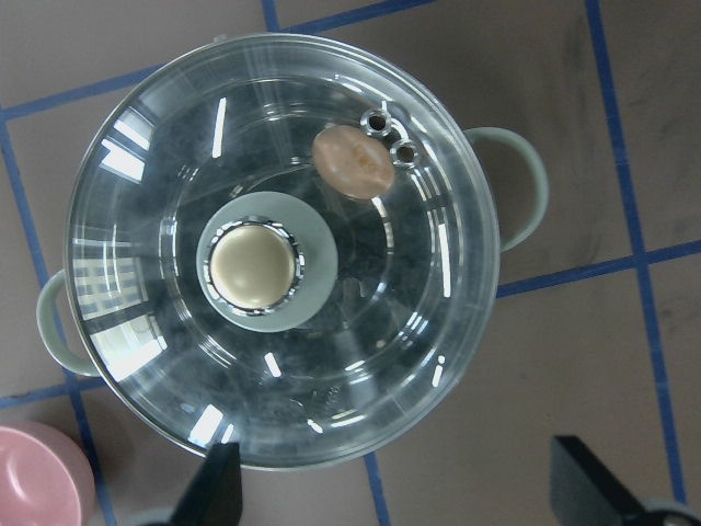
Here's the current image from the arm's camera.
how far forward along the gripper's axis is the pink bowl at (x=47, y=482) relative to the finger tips 10.2 inches
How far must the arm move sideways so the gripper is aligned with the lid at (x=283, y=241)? 1.6 inches to the left
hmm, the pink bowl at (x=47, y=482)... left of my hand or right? Left
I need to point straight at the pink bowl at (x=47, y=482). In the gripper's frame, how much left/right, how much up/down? 10.8 inches to the left, 6.1 inches down
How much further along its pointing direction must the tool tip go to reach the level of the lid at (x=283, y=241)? 2.2 inches
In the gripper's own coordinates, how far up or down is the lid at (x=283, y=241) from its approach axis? 2.5 inches up
